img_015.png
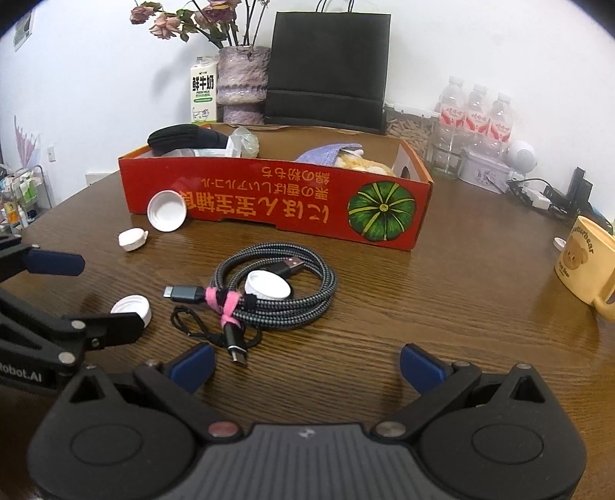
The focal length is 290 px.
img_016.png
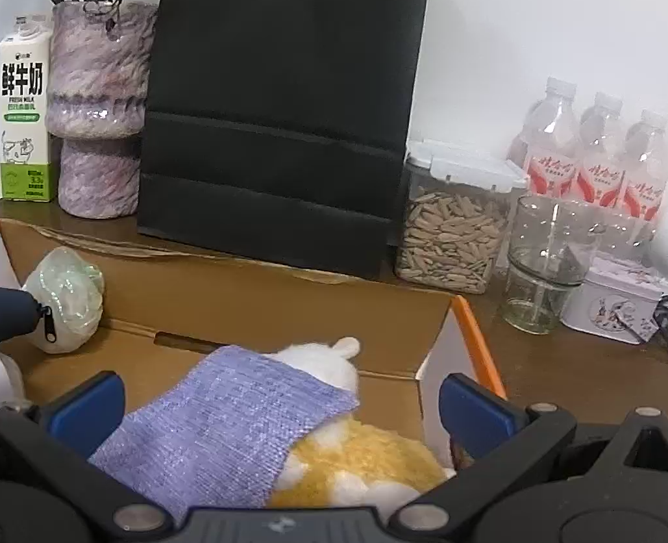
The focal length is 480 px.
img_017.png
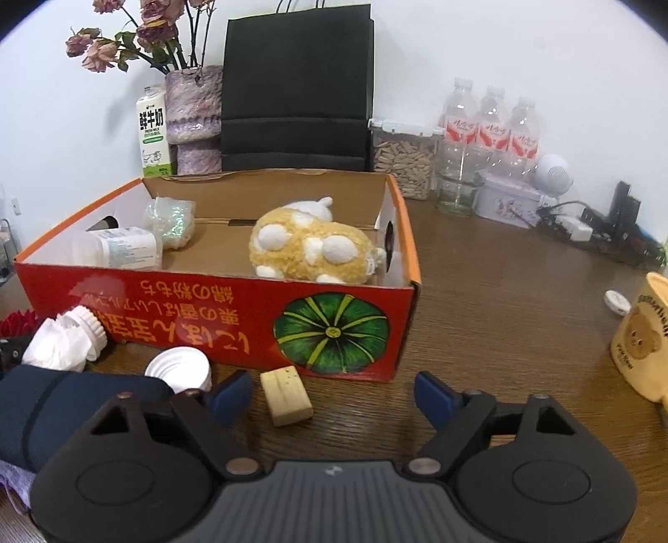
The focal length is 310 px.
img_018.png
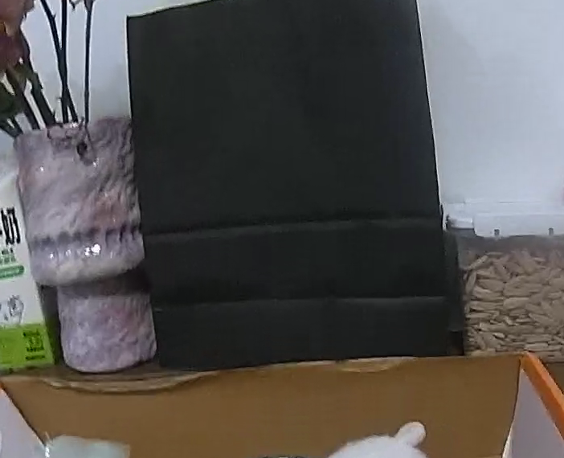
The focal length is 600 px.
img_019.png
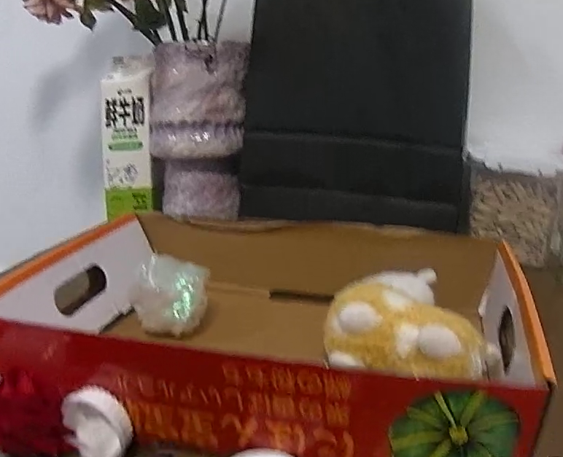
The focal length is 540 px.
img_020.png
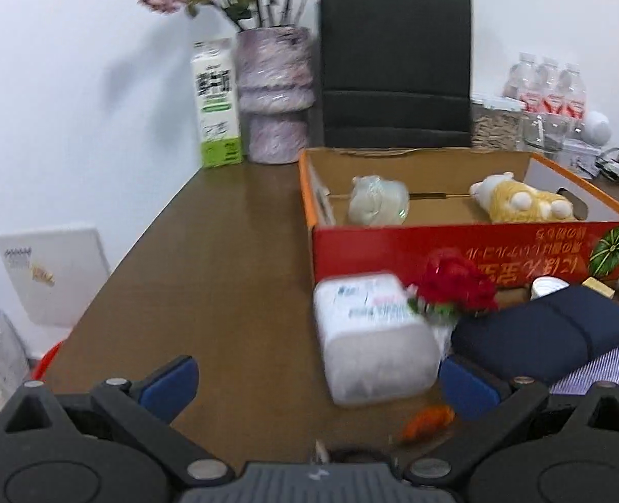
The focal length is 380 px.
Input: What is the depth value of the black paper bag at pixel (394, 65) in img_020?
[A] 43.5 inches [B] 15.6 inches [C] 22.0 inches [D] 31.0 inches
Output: C
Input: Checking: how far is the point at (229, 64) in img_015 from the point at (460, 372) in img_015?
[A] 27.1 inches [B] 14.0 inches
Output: A
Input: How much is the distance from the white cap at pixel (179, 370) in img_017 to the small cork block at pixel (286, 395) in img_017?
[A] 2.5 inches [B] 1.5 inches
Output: A
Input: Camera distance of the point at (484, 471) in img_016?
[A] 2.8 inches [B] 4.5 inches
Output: A
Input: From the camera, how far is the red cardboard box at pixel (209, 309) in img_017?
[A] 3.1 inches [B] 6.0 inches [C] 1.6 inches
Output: B
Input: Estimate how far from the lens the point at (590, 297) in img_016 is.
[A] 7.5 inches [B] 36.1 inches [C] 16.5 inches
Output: C
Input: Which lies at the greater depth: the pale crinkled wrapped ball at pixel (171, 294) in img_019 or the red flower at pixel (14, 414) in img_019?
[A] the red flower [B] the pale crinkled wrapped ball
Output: B
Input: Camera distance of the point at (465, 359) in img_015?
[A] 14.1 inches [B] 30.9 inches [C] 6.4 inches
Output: C
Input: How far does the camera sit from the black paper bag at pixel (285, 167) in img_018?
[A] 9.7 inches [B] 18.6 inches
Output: B
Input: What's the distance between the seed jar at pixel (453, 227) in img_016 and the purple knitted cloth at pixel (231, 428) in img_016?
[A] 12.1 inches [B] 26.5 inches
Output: A
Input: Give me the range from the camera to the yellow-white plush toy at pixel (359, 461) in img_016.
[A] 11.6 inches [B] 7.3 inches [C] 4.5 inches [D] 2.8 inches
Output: B
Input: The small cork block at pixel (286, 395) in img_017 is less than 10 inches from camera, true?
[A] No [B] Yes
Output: B
